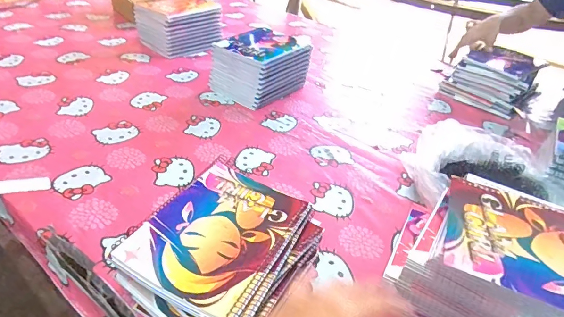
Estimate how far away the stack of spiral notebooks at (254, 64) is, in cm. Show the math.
Opposite edges: (211, 68), (308, 68)
Actual span ≈ 23.8 cm
Span in pixels = 308 - 211 = 97 px
Focal length ≈ 380 px
Distance from the camera = focal length × actual span / span in pixels = 380 × 23.8 / 97 = 93.2 cm
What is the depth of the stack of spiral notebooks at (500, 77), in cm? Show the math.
Opposite edges: (454, 66), (532, 95)
Actual span ≈ 22.5 cm
Span in pixels = √((532 - 454)² + (95 - 66)²) = 83 px
Distance from the camera = focal length × actual span / span in pixels = 380 × 22.5 / 83 = 103.0 cm
